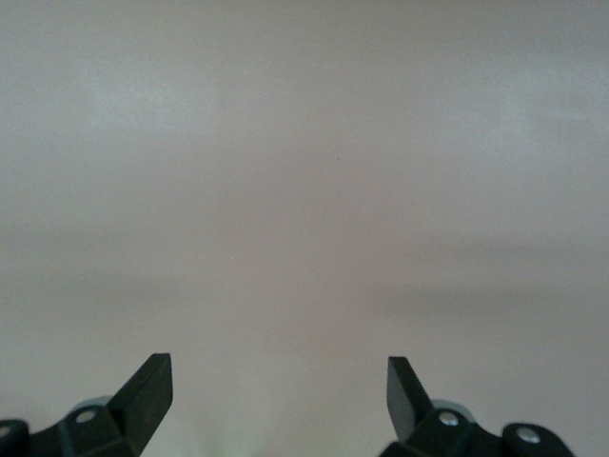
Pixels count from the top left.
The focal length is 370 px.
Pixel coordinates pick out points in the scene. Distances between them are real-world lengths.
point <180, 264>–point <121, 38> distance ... 33.5 cm
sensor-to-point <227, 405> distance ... 63.0 cm
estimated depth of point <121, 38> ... 51.2 cm
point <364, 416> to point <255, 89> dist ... 55.6 cm
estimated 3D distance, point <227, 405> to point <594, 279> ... 62.7 cm
